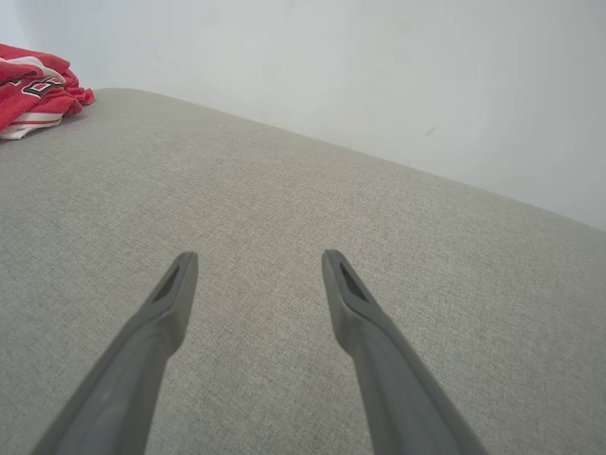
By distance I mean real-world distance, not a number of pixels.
Input: Tell me how far it is between point x=68, y=112 and point x=255, y=272.
Output: approx. 36.7 cm
Input: camera to point x=561, y=156 distance pls
Output: approx. 45.4 cm
Input: Do you think point x=255, y=272 or point x=68, y=112 is closer to the camera?
Output: point x=255, y=272
Input: Is point x=487, y=213 set back farther from the camera than point x=63, y=229? (yes/no)
Output: yes
Input: how far away is point x=250, y=249 from the camera in this shot
Output: approx. 22.5 cm
Input: How much distance separates the camera from point x=411, y=259?
Output: approx. 23.8 cm
Input: In three-dimensional space, how far apart are point x=63, y=229 and point x=411, y=259?
Output: approx. 27.3 cm
